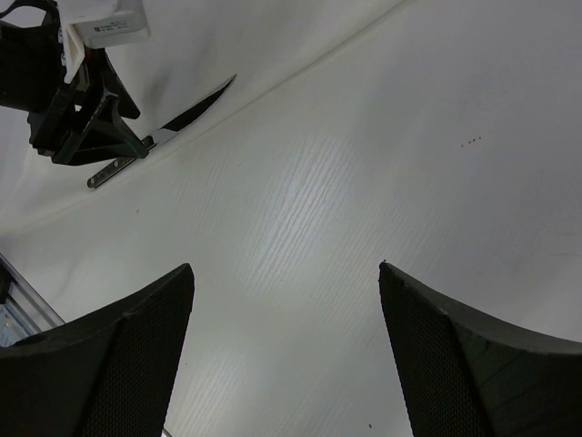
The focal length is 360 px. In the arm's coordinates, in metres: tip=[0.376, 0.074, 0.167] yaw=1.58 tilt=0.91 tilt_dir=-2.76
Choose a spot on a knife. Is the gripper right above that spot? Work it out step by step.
Knife: at (177, 122)
Spot straight below the gripper: (368, 237)
Error right in the picture ≈ -0.198 m
Error up in the picture ≈ 0.113 m
Picture right, in the arm's axes = (cos(yaw), sin(yaw)) = (cos(1.58), sin(1.58)) = (-0.009, 1.000)
Picture up, in the arm's axes = (-sin(yaw), cos(yaw)) = (-1.000, -0.009)
Move = error right × picture right + error up × picture up = -0.198 × (-0.009, 1.000) + 0.113 × (-1.000, -0.009) = (-0.111, -0.199) m
Goal = tip + move = (0.376, 0.074) + (-0.111, -0.199) = (0.265, -0.125) m
Distance to move = √((-0.111)² + (-0.199)²) = 0.228 m
Lined up (within 0.02 m)? 0.228 ≥ 0.02, so no
